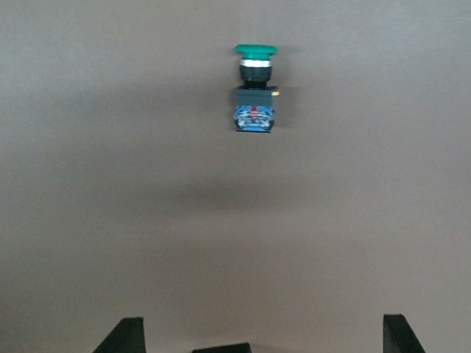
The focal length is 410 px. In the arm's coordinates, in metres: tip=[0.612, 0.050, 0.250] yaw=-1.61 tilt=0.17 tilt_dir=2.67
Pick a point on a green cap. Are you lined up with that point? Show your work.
Green cap: pixel (254, 52)
Spot straight below the gripper: (295, 168)
Gap right in the image ≈ -0.033 m
Gap up in the image ≈ 0.111 m
Image right, in the arm's axes = (cos(yaw), sin(yaw)) = (cos(-1.61), sin(-1.61)) = (-0.039, -0.999)
Image up, in the arm's axes = (-sin(yaw), cos(yaw)) = (0.999, -0.039)
Move = gap right × image right + gap up × image up = -0.033 × (-0.039, -0.999) + 0.111 × (0.999, -0.039) = (0.112, 0.029) m
Goal = tip + move = (0.612, 0.050) + (0.112, 0.029) = (0.724, 0.079) m
Distance to move = √(0.112² + 0.029²) = 0.116 m
Lined up (within 0.02 m)? 0.116 ≥ 0.02, so no
